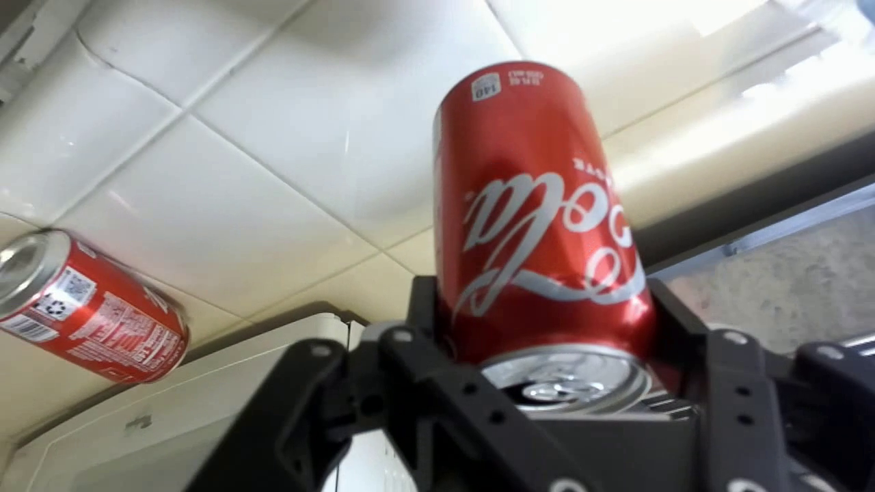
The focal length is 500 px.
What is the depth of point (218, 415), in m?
0.39
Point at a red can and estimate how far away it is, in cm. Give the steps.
Position in the image: (526, 171)
Endpoints: (435, 261), (627, 223)
Size in the image = √((627 - 435)² + (261 - 223)²) = 196 px
Physical size ≈ 5.7 cm
Distance = focal length · physical size / size in the image = 500 · 5.7 / 196 = 14.5 cm
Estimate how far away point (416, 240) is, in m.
0.35
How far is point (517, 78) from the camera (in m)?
0.17
